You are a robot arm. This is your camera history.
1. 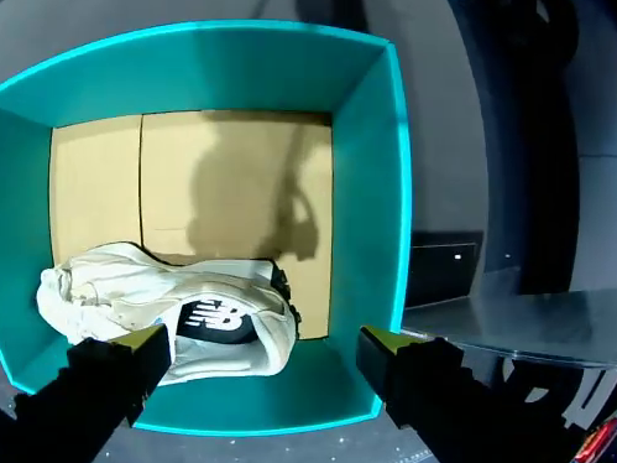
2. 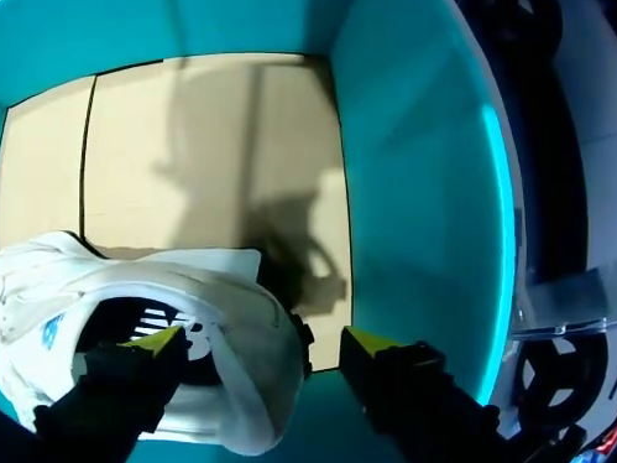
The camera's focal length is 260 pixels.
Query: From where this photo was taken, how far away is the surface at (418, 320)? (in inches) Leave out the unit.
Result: 4.7
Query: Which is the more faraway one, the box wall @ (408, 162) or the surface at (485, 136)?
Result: box wall @ (408, 162)
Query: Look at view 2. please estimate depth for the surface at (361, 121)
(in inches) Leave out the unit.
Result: 6.5
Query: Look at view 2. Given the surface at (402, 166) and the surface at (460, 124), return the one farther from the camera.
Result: surface at (402, 166)
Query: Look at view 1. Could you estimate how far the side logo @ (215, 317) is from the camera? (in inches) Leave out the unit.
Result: 8.8
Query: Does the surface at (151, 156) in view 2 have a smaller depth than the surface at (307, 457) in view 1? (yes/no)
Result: Yes.
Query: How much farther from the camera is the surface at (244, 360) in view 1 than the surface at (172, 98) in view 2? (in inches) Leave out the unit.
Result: 1.1
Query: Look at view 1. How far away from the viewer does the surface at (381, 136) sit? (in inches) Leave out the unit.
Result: 7.2
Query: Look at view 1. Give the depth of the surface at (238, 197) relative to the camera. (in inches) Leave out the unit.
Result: 10.5
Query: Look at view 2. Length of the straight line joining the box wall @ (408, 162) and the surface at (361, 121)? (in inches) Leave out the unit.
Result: 2.4
